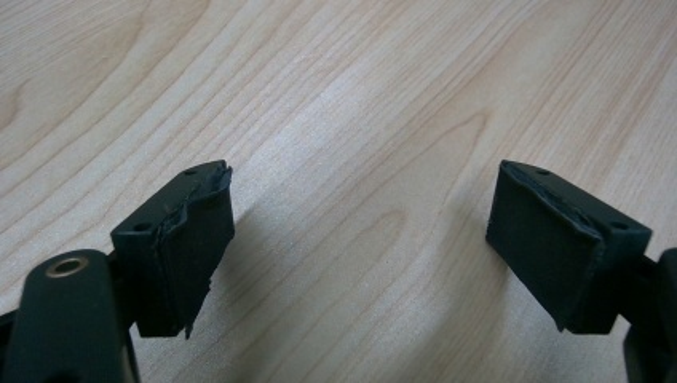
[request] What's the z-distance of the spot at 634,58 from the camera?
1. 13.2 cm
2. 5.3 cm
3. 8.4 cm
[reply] 1
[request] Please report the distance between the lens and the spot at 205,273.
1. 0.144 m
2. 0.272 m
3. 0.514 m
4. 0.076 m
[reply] 4
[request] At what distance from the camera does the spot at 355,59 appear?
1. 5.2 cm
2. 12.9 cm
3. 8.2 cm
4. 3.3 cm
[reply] 2
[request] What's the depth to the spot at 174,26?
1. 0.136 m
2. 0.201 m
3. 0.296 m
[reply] 1
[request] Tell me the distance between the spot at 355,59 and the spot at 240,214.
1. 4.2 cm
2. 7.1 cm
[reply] 2
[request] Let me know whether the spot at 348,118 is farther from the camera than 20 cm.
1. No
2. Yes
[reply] 1
